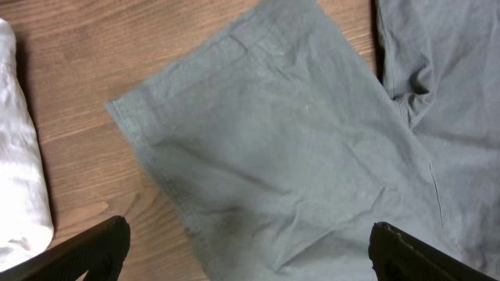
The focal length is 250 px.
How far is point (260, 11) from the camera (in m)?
0.31
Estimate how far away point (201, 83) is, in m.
0.31
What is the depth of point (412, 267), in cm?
7.2
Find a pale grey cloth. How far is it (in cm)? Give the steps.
Pixel: (266, 127)
Endpoints: (190, 234), (422, 95)
Span in the image = sqrt((422 - 190)**2 + (234 - 95)**2) = 270 px
Actual span ~ 34.1 cm
Depth = focal length * actual span / span in the image = 250 * 34.1 / 270 = 31.6 cm
